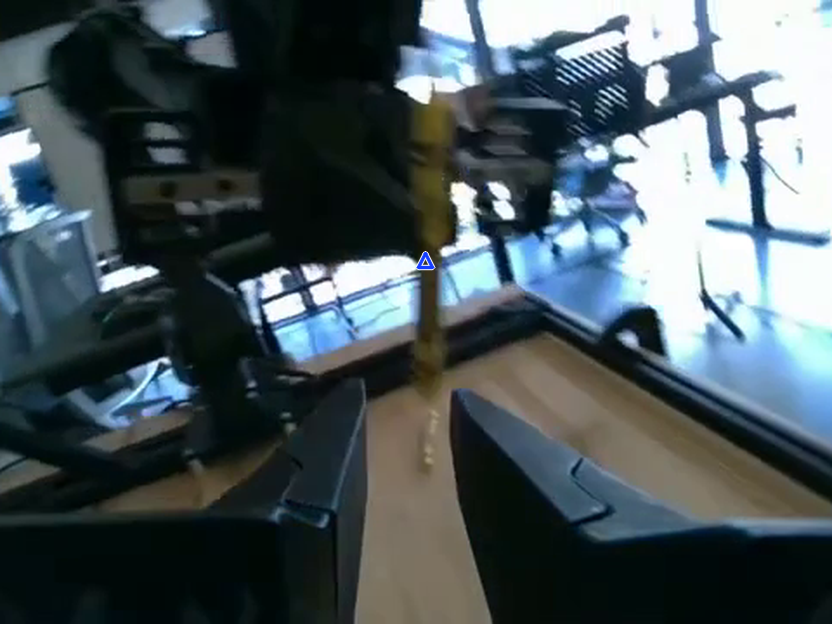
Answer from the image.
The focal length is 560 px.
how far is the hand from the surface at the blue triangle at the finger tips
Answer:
approx. 5.6 centimetres
